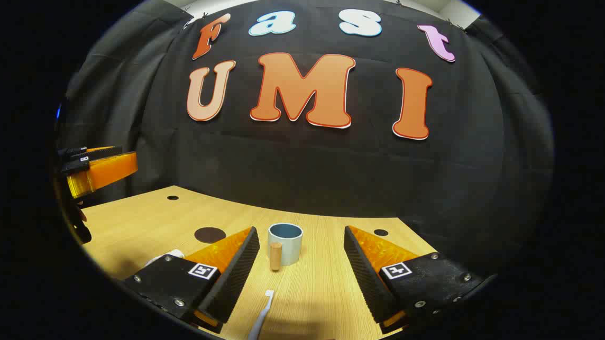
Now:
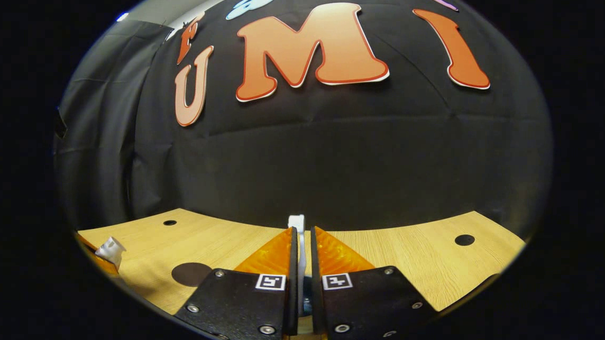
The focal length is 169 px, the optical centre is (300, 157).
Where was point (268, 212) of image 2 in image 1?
[252, 196]
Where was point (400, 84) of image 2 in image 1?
[357, 129]
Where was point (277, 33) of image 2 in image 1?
[289, 72]
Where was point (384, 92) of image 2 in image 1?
[345, 134]
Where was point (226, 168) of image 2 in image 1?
[229, 160]
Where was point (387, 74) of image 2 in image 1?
[349, 124]
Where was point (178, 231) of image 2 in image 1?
[185, 204]
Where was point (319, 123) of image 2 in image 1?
[300, 146]
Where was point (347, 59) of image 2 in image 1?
[328, 109]
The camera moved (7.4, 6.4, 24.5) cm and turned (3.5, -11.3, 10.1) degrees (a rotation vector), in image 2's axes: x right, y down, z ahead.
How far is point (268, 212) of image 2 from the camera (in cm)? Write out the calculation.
Match in image 1: (252, 196)
Lens distortion: too large to triangulate
Depth: about 45.6 cm
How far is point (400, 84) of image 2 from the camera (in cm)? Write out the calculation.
Match in image 1: (357, 129)
Lens distortion: too large to triangulate
Depth: about 27.6 cm
